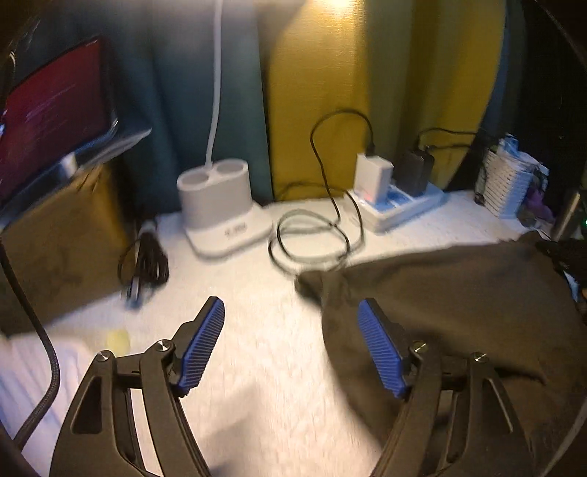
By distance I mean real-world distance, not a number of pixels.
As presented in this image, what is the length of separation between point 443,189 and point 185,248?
47.1 centimetres

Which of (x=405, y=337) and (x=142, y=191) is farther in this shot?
(x=142, y=191)

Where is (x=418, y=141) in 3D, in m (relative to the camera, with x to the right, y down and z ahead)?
(0.188, -0.149, 0.271)

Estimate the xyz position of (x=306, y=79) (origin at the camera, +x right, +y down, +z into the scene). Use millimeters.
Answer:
(17, -181, 204)

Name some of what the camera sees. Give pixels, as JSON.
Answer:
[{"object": "dark garment", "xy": [459, 305]}]

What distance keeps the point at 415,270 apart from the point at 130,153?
0.36 metres

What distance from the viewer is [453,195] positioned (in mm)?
371

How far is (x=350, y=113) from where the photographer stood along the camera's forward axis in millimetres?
235

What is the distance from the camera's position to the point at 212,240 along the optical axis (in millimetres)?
249

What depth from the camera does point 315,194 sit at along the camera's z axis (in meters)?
0.34

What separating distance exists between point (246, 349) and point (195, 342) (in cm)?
10.2

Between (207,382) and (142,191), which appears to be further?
(142,191)

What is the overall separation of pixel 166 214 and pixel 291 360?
0.27 m

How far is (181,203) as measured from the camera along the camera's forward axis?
0.24 metres

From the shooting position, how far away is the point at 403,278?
0.21 meters

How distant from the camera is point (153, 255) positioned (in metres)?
0.22

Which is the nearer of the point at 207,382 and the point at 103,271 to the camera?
the point at 207,382

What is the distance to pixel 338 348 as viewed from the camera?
0.16 meters
